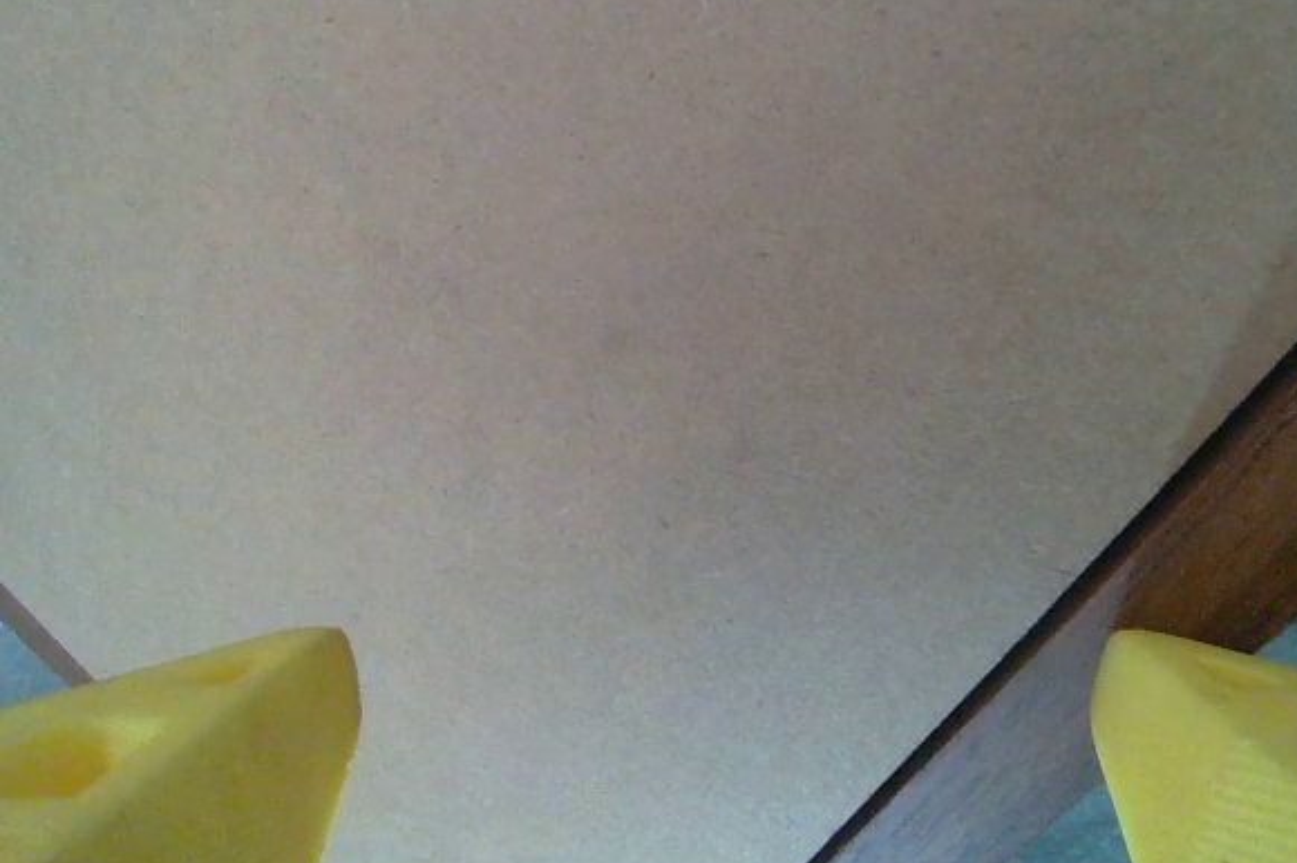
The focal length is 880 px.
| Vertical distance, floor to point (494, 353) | 0 cm |
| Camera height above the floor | 9 cm |
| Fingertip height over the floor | 2 cm |
